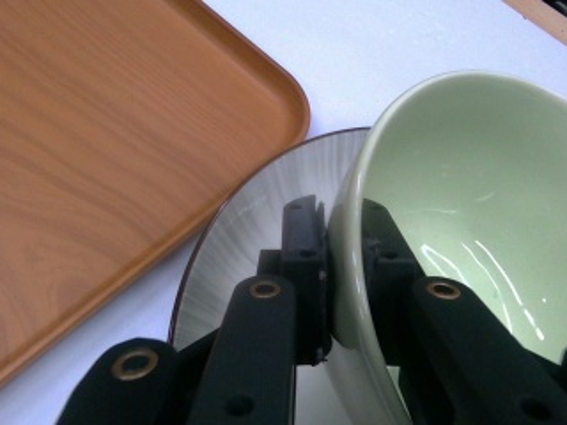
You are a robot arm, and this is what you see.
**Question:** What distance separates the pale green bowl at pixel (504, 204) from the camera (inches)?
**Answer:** 6.2

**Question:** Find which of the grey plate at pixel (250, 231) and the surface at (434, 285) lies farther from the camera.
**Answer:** grey plate at pixel (250, 231)

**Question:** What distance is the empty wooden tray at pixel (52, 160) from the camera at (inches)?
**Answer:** 6.0

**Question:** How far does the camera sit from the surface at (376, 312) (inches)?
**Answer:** 3.0

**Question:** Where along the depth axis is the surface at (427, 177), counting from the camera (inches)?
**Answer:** 6.1

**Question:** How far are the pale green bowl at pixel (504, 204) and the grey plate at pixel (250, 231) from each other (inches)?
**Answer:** 4.2

